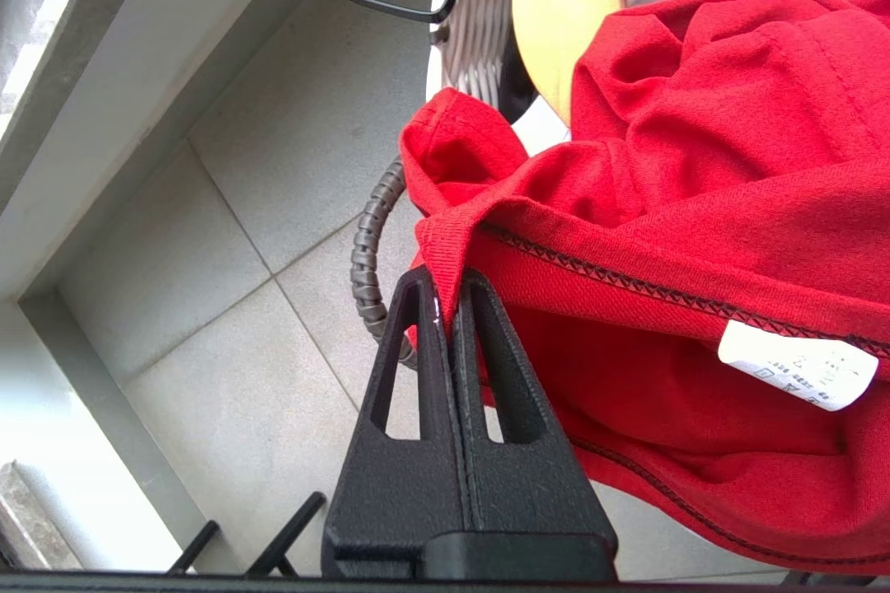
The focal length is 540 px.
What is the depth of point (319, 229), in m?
0.740
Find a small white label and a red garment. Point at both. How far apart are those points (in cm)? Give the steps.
Small white label: pixel (819, 369), depth ≈ 11.2 cm
Red garment: pixel (720, 207), depth ≈ 12.4 cm
Gap across the image ≈ 3.9 cm
Depth gap = 12.4 - 11.2 = 1.2 cm
Straight-line distance = √(gap across the image² + depth gap²) = √(3.9² + 1.2²) = 4.1 cm
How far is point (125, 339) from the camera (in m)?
1.081
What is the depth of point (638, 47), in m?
0.181
